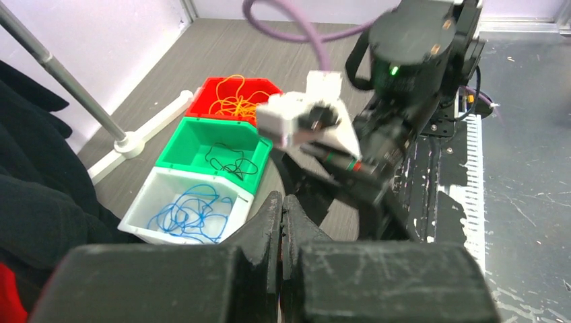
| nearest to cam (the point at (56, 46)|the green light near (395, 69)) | The green light near (395, 69) |
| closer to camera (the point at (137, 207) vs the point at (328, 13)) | The point at (137, 207) |
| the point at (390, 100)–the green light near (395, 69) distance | 4.1 centimetres |
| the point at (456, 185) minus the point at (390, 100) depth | 24.2 centimetres |
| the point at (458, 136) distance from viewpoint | 53.2 centimetres |
